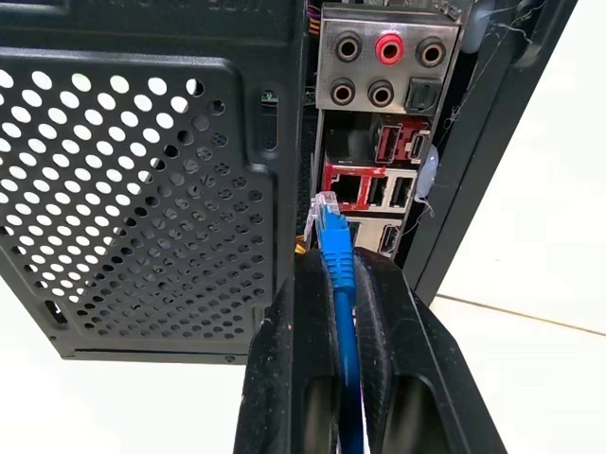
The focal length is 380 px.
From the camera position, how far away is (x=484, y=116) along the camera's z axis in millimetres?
116

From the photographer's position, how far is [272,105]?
114mm

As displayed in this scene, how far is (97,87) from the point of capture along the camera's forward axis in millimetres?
106

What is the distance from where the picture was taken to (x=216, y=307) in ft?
0.575

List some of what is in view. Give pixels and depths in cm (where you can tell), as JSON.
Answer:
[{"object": "blue ethernet cable", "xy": [338, 260]}, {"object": "port", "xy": [349, 187], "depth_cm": 13.7}, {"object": "black computer tower", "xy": [143, 143], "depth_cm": 11.8}]

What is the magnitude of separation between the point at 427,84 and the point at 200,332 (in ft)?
0.495

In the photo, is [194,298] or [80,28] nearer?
[80,28]

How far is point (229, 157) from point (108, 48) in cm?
4.4

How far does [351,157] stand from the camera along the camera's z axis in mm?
131

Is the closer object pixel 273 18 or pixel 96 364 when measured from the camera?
pixel 273 18

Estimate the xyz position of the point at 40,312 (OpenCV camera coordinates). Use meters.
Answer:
(-0.123, 0.041, 0.176)

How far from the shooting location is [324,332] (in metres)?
0.063

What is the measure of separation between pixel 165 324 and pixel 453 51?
16.5 cm

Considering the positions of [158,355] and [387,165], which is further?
[158,355]

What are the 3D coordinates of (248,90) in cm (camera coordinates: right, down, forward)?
(-1.4, -4.0, 10.9)

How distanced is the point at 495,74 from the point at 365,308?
0.270ft

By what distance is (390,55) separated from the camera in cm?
10.6

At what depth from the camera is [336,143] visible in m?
0.134
